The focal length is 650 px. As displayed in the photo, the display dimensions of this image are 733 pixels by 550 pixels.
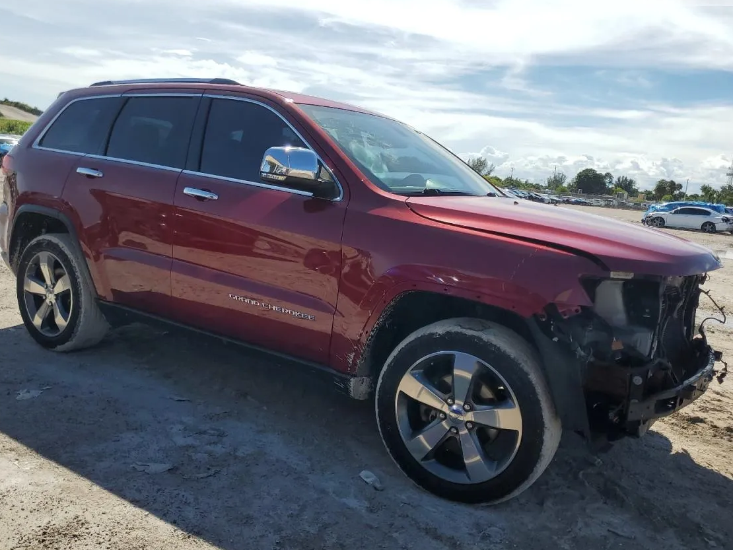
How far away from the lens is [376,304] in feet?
10.5

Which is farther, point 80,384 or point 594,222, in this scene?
point 80,384

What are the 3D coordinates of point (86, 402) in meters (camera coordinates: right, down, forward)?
(-1.71, 0.78, 3.91)

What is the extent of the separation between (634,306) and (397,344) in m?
1.18

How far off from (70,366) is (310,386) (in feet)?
5.56

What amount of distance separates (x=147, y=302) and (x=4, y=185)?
1979mm

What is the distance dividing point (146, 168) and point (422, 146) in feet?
5.94

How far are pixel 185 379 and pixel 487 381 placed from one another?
91.1 inches

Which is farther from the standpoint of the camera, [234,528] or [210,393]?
[210,393]

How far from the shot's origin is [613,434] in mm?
2950

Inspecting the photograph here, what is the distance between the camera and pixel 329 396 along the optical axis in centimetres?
430

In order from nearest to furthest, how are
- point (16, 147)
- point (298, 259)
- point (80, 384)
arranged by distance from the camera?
point (298, 259)
point (80, 384)
point (16, 147)

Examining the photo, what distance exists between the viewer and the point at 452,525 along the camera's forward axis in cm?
289

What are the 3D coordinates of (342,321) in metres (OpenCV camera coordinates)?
(-0.12, 0.24, 3.31)

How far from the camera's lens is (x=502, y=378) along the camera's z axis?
114 inches

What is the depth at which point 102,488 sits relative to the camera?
2.96 m

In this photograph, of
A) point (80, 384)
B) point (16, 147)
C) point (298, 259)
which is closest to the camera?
point (298, 259)

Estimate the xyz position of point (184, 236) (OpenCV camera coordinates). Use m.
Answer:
(-1.09, -0.23, 3.87)

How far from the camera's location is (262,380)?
14.6 ft

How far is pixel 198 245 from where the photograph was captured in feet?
12.5

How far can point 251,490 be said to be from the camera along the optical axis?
3.06m

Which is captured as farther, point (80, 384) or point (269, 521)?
point (80, 384)

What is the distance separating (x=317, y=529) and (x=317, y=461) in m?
0.64
